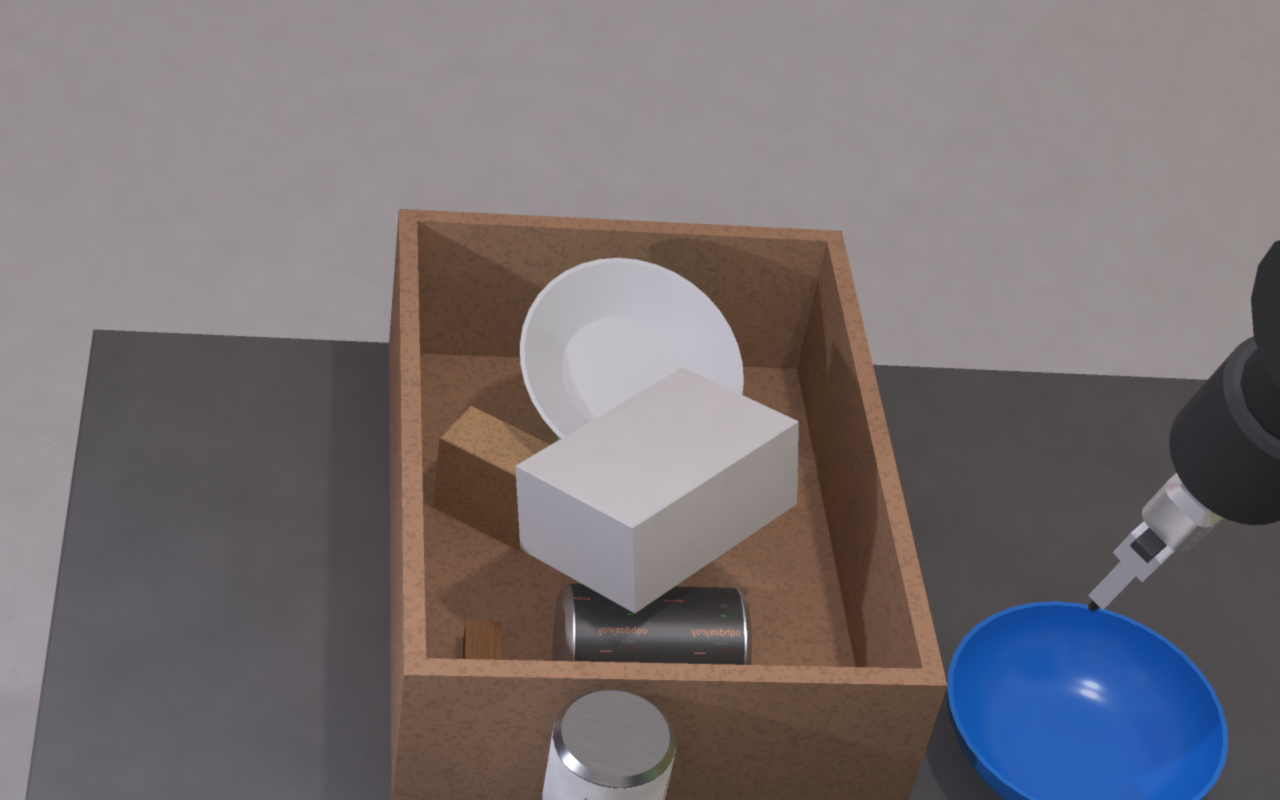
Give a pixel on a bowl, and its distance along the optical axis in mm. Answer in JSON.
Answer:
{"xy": [1083, 708], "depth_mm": 1433}

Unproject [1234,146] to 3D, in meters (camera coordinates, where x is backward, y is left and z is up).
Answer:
(-3.036, -0.783, 0.334)

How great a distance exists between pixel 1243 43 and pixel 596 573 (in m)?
2.177

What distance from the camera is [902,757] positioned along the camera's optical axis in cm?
131.8

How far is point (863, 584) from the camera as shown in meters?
1.423

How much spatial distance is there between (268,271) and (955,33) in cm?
107.3

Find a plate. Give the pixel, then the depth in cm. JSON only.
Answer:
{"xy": [619, 339], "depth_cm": 148.7}

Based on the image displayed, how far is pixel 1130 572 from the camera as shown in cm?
106.8

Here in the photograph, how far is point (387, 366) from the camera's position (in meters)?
1.587

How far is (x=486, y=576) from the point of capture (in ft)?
4.762

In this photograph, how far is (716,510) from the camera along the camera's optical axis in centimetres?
133.7

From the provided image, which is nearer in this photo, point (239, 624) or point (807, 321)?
point (239, 624)

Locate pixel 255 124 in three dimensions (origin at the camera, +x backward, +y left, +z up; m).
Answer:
(-2.798, 0.467, 0.334)

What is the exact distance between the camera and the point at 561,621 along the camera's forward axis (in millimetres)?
1360

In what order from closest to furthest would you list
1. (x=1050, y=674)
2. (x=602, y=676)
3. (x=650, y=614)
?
(x=602, y=676) < (x=650, y=614) < (x=1050, y=674)

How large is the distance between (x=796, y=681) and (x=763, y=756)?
0.065 m

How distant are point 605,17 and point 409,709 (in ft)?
6.359

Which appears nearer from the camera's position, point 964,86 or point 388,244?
point 388,244

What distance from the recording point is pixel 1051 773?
4.566ft
